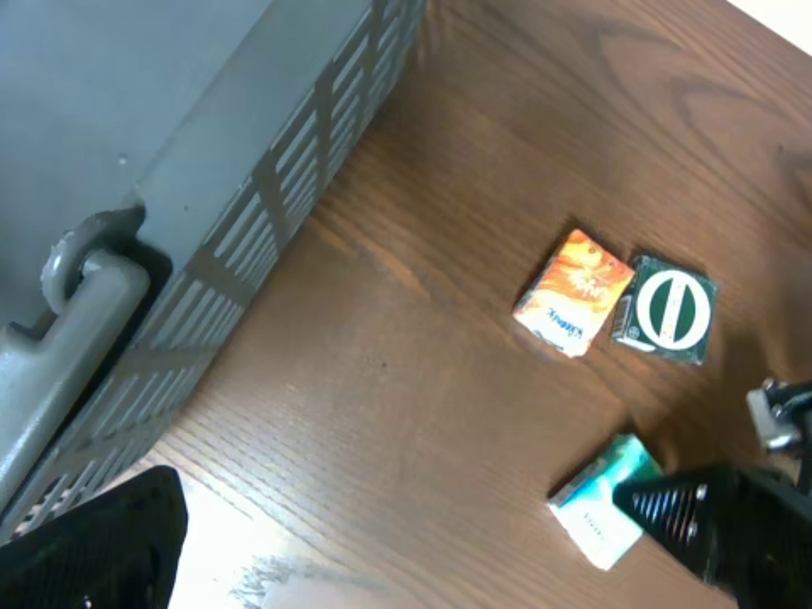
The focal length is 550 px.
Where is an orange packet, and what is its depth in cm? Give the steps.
Location: (574, 293)
Edges: (544, 338), (605, 253)
Apparent size = √((605 - 544)² + (338 - 253)²) = 105 px
Physical size ≈ 7.3 cm
Distance = focal length · physical size / apparent size = 550 · 7.3 / 105 = 38.2 cm
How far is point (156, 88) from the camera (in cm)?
36.9
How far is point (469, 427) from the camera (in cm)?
37.9
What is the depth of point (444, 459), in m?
0.374
